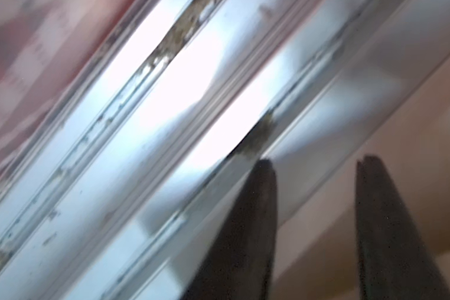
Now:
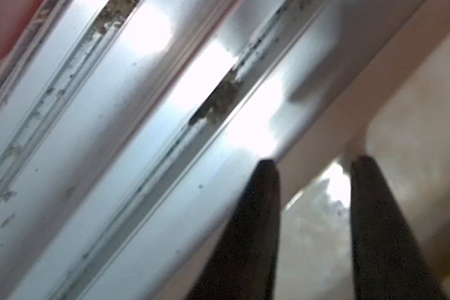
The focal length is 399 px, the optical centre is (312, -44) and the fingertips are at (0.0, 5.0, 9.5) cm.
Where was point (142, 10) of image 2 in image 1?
[188, 49]
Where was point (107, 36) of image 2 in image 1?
[155, 71]
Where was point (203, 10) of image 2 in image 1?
[244, 53]
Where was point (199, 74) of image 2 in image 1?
[238, 112]
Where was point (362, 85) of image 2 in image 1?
[385, 134]
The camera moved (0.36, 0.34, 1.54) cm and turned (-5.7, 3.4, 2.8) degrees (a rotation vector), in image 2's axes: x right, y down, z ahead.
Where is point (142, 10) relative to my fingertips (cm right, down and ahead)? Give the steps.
Match in image 1: (188, 49)
Lens distortion: small
Corrected for the turn = (188, 49) rotated by (5.7, -3.4, -2.8) degrees = (168, 16)
Shift in x = 168 - 142 = 26 px
Pixels from centre = 168 - 312 = -144 px
Depth = (focal length × move right - pixels from centre × move ahead) / shift = (399 × 0.36 - (-144) × 1.54) / 26 = (143.64 - (-221.76)) / 26 = 365.4 / 26 = 14.1 cm
Right of the camera = (x - centre x) × depth / focal length = (142 - 312) × 14.1 / 399 = -6.0 cm
Down from the camera = (y - centre y) × depth / focal length = (10 - (-44)) × 14.1 / 399 = 1.9 cm
From the fingertips = (right, down, depth) - fingertips = (-6.0, 1.9, 14.1) - (0.0, 5.0, 9.5) = (-6.0, -3.1, 4.6) cm
Between the fingers? no
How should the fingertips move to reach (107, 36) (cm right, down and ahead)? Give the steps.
Match in image 1: (155, 71)
Lens distortion: small
Corrected for the turn = (155, 71) rotated by (5.7, -3.4, -2.8) degrees = (136, 39)
Shift in x = 136 - 107 = 29 px
Pixels from centre = 136 - 312 = -176 px
Depth = (focal length × move right - pixels from centre × move ahead) / shift = (399 × 0.36 - (-176) × 1.54) / 29 = (143.64 - (-271.04)) / 29 = 414.68 / 29 = 14.3 cm
Right of the camera ≈ -7.4 cm
Down from the camera ≈ 2.7 cm
From the fingertips = (right, down, depth) - fingertips = (-7.4, 2.7, 14.3) - (0.0, 5.0, 9.5) = (-7.4, -2.3, 4.8) cm
Between the fingers? no
